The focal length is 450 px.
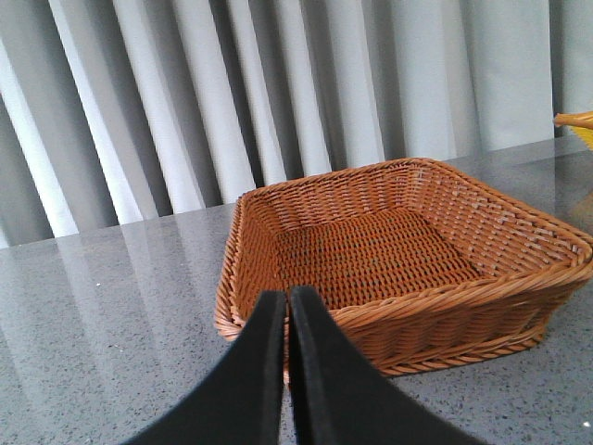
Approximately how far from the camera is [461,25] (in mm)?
726

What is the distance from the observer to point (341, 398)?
67 millimetres

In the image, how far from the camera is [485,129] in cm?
78.0

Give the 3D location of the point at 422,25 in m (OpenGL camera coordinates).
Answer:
(0.200, 0.281, -0.729)

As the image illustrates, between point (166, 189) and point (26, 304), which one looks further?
point (166, 189)

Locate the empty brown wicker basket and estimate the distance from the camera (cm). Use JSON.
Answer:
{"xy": [519, 277], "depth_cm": 25.9}

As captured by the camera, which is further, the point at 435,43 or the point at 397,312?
the point at 435,43

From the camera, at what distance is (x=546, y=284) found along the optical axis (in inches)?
10.04

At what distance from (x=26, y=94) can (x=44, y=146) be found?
0.273 feet

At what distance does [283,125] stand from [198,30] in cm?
19.9

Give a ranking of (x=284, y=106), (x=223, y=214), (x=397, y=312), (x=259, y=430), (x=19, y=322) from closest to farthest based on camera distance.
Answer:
1. (x=259, y=430)
2. (x=397, y=312)
3. (x=19, y=322)
4. (x=223, y=214)
5. (x=284, y=106)

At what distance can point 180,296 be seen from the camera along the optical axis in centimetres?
46.6

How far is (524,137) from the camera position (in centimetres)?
78.1

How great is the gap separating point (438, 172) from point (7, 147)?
0.686m

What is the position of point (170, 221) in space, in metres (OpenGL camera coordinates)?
(-0.203, -0.031, -0.731)

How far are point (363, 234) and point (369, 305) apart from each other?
25.1 centimetres

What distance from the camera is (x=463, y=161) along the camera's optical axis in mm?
760

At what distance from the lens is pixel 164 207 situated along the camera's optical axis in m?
0.806
